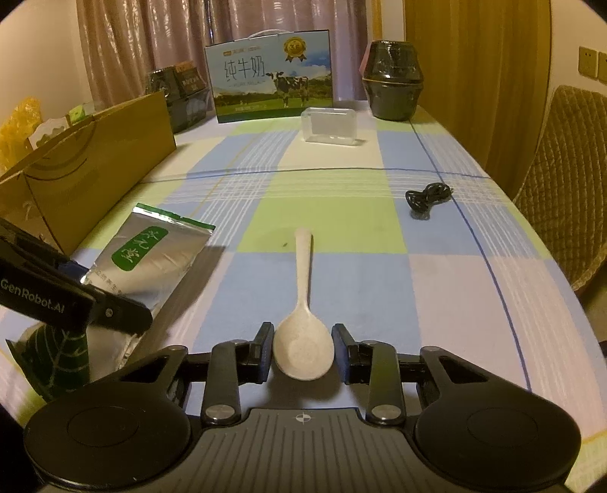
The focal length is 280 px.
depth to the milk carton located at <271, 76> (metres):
0.508
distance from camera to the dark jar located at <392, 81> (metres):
0.443
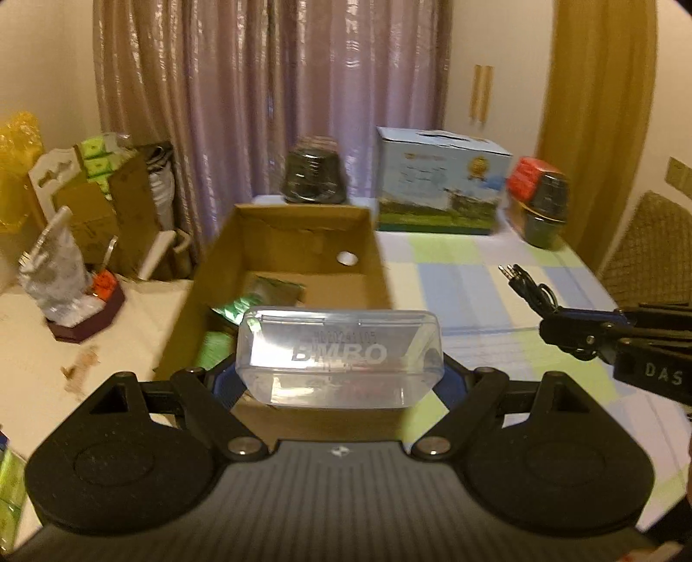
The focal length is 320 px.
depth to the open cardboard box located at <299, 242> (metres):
0.507
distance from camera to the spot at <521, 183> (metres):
0.642
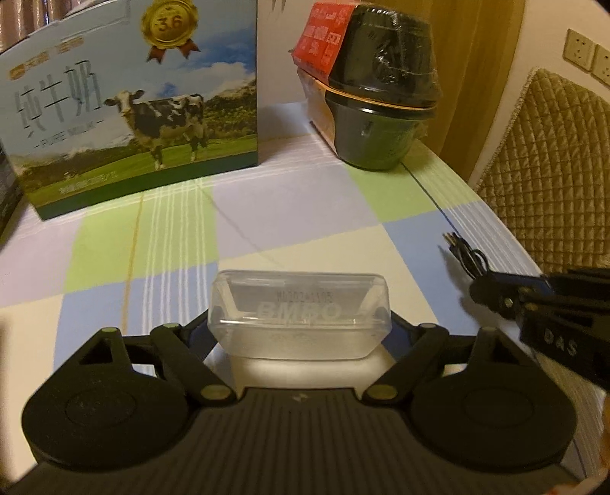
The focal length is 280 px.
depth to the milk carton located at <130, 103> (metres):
0.190
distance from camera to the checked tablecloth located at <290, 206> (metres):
0.255
